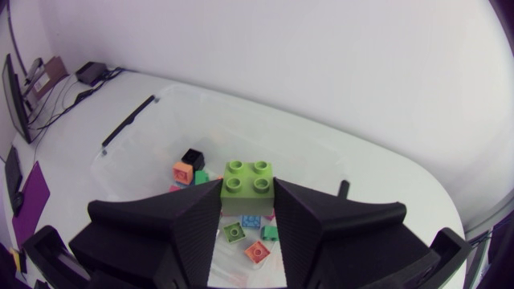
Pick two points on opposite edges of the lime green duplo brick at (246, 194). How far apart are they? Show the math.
Actual span ≈ 3.4 cm
Endpoints: (246, 162), (246, 215)
Span in the image = 215 − 162 = 53 px
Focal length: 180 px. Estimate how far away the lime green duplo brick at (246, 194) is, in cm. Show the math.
Distance = focal length × actual span ÷ span in the image = 180 × 3.4 ÷ 53 = 11.5 cm
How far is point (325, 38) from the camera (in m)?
0.315
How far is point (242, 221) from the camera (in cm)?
29.5
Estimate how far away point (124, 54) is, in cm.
57.0
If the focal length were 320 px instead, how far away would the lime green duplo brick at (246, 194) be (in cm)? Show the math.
Distance = focal length × actual span ÷ span in the image = 320 × 3.4 ÷ 53 = 20.5 cm
